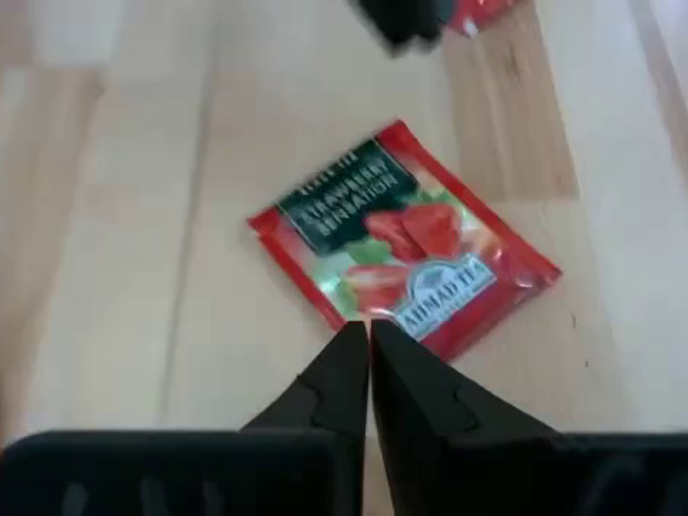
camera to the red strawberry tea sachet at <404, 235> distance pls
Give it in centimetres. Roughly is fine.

15 cm

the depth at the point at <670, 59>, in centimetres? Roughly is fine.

18 cm

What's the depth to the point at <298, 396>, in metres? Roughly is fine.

0.07 m

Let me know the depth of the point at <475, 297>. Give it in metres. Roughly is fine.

0.14 m

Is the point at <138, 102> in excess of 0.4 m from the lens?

no

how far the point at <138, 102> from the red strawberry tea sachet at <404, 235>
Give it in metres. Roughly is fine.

0.12 m

